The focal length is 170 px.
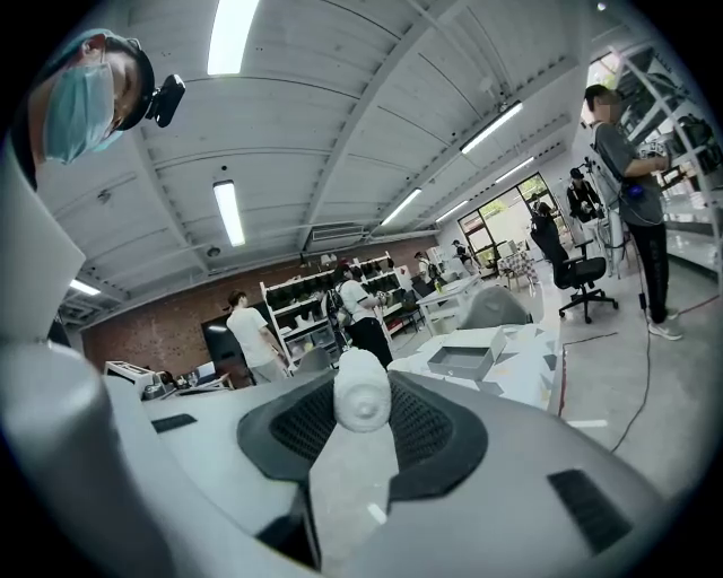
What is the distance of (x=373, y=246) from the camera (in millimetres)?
4858

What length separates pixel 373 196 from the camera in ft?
10.811

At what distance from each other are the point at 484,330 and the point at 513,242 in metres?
3.470

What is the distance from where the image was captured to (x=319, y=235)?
340.3 centimetres

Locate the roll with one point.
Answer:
[363,388]

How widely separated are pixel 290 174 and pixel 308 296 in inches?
81.83

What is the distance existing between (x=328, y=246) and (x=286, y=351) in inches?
101.91

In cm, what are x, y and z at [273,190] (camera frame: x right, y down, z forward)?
(-127.2, -137.9, 206.4)

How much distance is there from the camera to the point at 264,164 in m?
1.586

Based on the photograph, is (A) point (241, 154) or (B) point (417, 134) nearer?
(A) point (241, 154)

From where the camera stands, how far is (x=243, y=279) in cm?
307.9

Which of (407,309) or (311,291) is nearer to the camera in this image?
(311,291)

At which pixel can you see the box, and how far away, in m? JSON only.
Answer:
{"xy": [461, 360], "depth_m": 0.662}

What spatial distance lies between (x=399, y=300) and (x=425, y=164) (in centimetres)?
299.6

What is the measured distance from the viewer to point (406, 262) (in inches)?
209.53

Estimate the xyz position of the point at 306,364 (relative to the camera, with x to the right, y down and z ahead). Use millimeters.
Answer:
(-612, 818, 1690)

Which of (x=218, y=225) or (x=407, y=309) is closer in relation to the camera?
(x=218, y=225)

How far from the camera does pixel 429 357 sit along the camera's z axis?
83.1cm

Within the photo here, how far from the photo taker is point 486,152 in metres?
2.685
